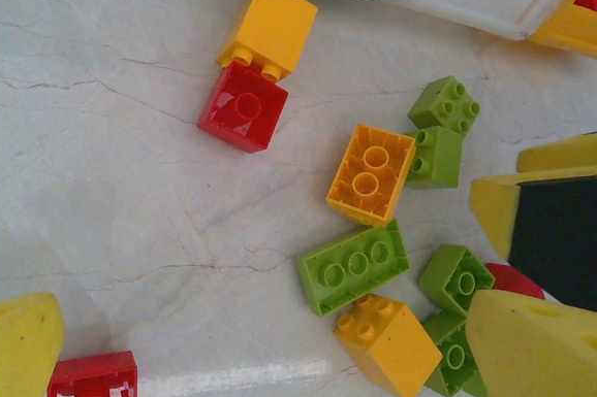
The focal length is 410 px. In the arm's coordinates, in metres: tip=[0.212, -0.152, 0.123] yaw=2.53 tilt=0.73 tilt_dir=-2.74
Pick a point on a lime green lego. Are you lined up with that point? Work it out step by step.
Lime green lego: pixel (343, 269)
Going straight down, the gripper lands at: (163, 266)
Error right in the image ~ 0.090 m
Error up in the image ~ -0.005 m
Image right, in the arm's axes = (cos(yaw), sin(yaw)) = (cos(2.53), sin(2.53)) = (-0.819, 0.574)
Image up, in the arm's axes = (-sin(yaw), cos(yaw)) = (-0.574, -0.819)
Move = error right * image right + error up * image up = 0.090 * (-0.819, 0.574) + (-0.005) * (-0.574, -0.819) = (-0.071, 0.056) m
Target = tip + move = (0.212, -0.152) + (-0.071, 0.056) = (0.141, -0.096) m
Distance to move = sqrt((-0.071)**2 + 0.056**2) = 0.090 m
Lined up (within 0.02 m)? 0.090 >= 0.02, so no
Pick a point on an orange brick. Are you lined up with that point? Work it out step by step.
Orange brick: pixel (366, 189)
Going straight down, the gripper lands at: (163, 266)
Error right in the image ~ 0.103 m
Error up in the image ~ 0.037 m
Image right, in the arm's axes = (cos(yaw), sin(yaw)) = (cos(2.53), sin(2.53)) = (-0.819, 0.574)
Image up, in the arm's axes = (-sin(yaw), cos(yaw)) = (-0.574, -0.819)
Move = error right * image right + error up * image up = 0.103 * (-0.819, 0.574) + 0.037 * (-0.574, -0.819) = (-0.106, 0.029) m
Target = tip + move = (0.212, -0.152) + (-0.106, 0.029) = (0.106, -0.123) m
Distance to move = sqrt((-0.106)**2 + 0.029**2) = 0.110 m
Lined up (within 0.02 m)? 0.110 >= 0.02, so no
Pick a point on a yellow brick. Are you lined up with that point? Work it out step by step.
Yellow brick: pixel (382, 336)
Going straight down, the gripper lands at: (163, 266)
Error right in the image ~ 0.100 m
Error up in the image ~ -0.036 m
Image right, in the arm's axes = (cos(yaw), sin(yaw)) = (cos(2.53), sin(2.53)) = (-0.819, 0.574)
Image up, in the arm's axes = (-sin(yaw), cos(yaw)) = (-0.574, -0.819)
Move = error right * image right + error up * image up = 0.100 * (-0.819, 0.574) + (-0.036) * (-0.574, -0.819) = (-0.061, 0.087) m
Target = tip + move = (0.212, -0.152) + (-0.061, 0.087) = (0.151, -0.065) m
Distance to move = sqrt((-0.061)**2 + 0.087**2) = 0.106 m
Lined up (within 0.02 m)? 0.106 >= 0.02, so no
